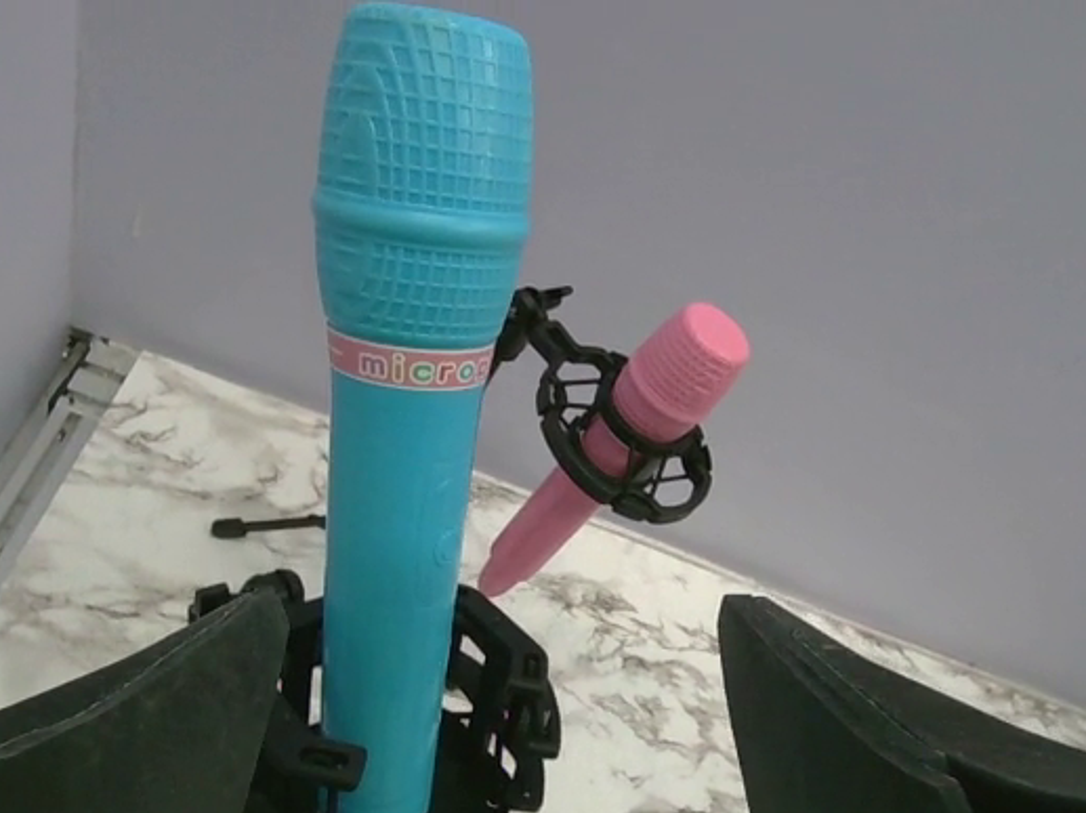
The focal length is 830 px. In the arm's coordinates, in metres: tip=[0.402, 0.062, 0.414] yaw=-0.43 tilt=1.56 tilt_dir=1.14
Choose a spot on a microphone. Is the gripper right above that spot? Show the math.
Microphone: at (421, 200)
Where the gripper would land: (359, 786)
Offset right in the image ≈ -0.034 m (measured in the arm's xy plane; from this camera angle, the point appears right of the landing spot)
Offset up in the image ≈ 0.062 m
Image right, in the arm's axes = (cos(yaw), sin(yaw)) = (cos(-0.43), sin(-0.43)) = (0.909, -0.417)
Image up, in the arm's axes = (-sin(yaw), cos(yaw)) = (0.417, 0.909)
Move = offset right * image right + offset up * image up = -0.034 * (0.909, -0.417) + 0.062 * (0.417, 0.909) = (-0.005, 0.071) m
Target = tip + move = (0.402, 0.062) + (-0.005, 0.071) = (0.397, 0.133) m
Distance to move = sqrt((-0.005)^2 + 0.071^2) = 0.071 m
Lined up (within 0.02 m)? 0.071 >= 0.02, so no
